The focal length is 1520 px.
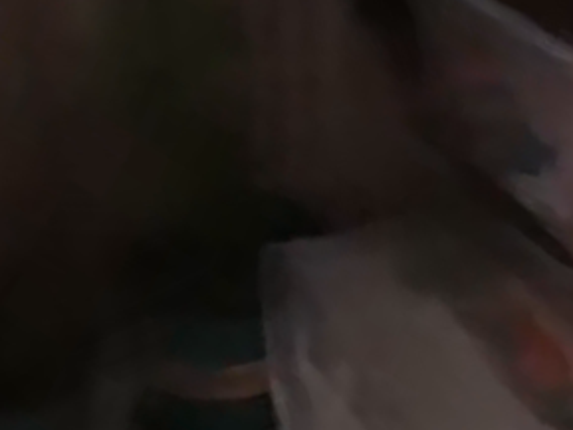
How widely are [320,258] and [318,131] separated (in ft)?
0.808

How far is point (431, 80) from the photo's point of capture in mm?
1099

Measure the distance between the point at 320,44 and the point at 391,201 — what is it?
150 mm

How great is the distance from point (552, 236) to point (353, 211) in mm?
234

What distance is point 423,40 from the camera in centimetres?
107.5

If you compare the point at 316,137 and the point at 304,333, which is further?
the point at 316,137

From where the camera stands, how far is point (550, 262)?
0.981m

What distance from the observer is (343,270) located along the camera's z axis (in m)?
0.892

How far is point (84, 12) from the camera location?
42.90 inches

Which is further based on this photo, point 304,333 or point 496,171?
point 496,171

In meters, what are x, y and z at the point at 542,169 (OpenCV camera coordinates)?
(0.153, -0.028, 0.930)

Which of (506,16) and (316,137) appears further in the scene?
(316,137)

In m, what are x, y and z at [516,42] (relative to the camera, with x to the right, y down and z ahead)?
(0.136, -0.102, 0.913)

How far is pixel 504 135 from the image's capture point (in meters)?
0.991

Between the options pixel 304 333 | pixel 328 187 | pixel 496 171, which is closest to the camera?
pixel 304 333

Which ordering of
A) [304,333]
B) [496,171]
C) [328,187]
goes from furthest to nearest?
[328,187], [496,171], [304,333]

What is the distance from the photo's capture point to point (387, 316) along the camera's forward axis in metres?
0.901

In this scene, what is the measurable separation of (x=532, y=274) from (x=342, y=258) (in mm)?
165

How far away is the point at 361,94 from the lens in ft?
3.672

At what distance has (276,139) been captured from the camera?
107.4 centimetres

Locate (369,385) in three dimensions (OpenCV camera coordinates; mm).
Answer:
(48, 99, 901)

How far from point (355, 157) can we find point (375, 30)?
0.106m

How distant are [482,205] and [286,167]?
5.65 inches
